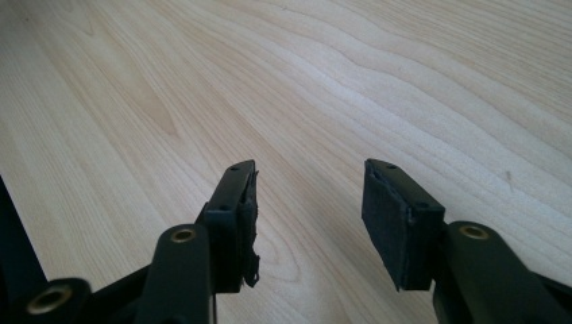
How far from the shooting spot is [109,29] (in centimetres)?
24.5

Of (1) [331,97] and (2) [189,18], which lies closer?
(1) [331,97]

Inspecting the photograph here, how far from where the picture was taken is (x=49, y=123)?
0.747 feet

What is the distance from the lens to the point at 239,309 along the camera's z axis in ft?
0.478

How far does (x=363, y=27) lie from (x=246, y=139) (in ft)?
0.326

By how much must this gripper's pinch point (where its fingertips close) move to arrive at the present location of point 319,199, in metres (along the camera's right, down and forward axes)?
(0.009, 0.013, 0.040)

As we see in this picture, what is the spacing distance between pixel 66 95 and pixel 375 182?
0.255m

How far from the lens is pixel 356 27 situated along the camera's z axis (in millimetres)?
181

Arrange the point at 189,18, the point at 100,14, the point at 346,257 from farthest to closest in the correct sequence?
1. the point at 100,14
2. the point at 189,18
3. the point at 346,257

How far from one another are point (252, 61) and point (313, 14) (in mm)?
51

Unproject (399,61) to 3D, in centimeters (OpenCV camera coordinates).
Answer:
(6.5, -5.7, 16.6)

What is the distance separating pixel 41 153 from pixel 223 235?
0.227 meters

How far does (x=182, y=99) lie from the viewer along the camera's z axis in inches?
7.82

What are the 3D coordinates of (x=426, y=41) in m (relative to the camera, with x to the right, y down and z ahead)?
(0.080, -0.068, 0.165)

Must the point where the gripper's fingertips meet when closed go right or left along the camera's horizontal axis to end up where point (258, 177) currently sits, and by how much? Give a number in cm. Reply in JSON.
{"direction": "left", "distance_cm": 2.4}

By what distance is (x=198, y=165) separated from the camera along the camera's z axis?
17.9cm

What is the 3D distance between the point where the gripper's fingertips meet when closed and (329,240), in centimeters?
4.8

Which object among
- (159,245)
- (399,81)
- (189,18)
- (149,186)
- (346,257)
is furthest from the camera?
(189,18)

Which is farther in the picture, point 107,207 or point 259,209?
point 107,207

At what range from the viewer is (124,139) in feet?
0.660

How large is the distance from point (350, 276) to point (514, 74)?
5.11 inches

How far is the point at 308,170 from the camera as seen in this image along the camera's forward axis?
0.159m

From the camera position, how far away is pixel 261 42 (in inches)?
7.74

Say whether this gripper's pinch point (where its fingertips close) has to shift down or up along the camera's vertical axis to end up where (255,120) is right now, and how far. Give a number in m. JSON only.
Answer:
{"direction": "up", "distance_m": 0.031}

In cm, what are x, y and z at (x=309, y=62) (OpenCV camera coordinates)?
(1.5, -6.1, 18.1)

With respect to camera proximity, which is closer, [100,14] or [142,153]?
[142,153]

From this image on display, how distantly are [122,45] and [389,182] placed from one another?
0.242 meters
